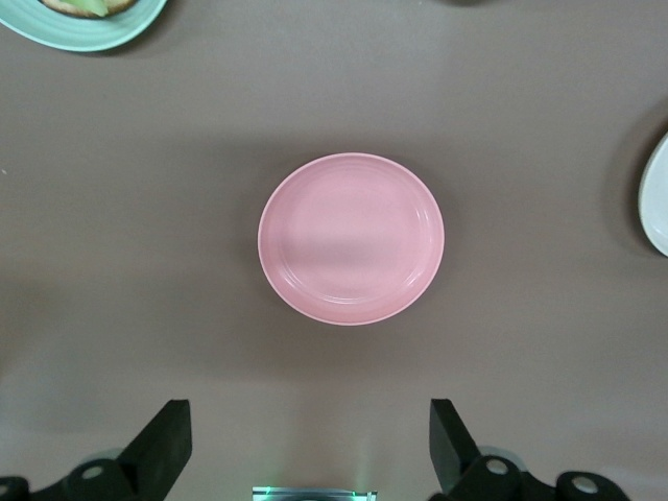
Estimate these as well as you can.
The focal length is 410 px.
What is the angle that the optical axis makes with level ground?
67 deg.
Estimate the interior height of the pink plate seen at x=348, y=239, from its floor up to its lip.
1.9 centimetres.
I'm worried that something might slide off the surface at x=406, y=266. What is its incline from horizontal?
20 deg.
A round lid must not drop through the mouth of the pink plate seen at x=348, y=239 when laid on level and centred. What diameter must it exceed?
18.6 centimetres.
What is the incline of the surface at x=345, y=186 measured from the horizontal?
3 deg.
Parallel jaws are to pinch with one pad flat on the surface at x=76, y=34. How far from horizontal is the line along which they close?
69 deg.
